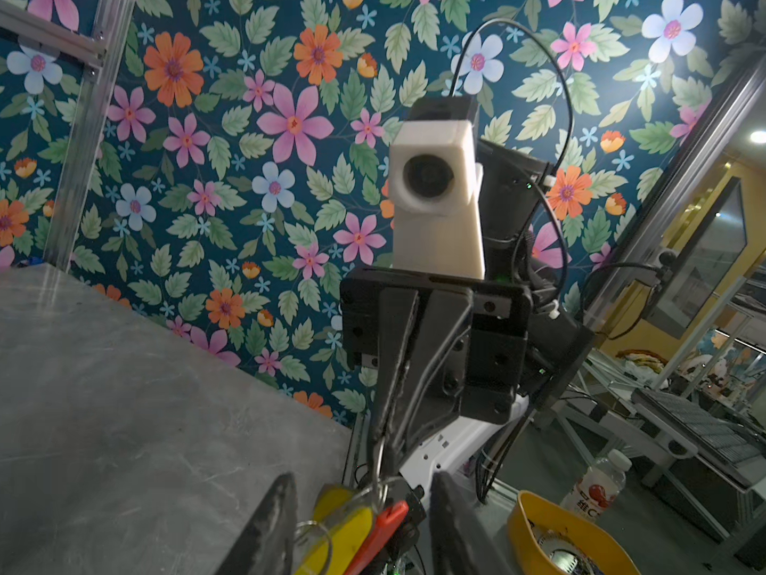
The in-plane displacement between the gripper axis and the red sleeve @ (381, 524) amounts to 0.7cm to the right and 3.9cm down.
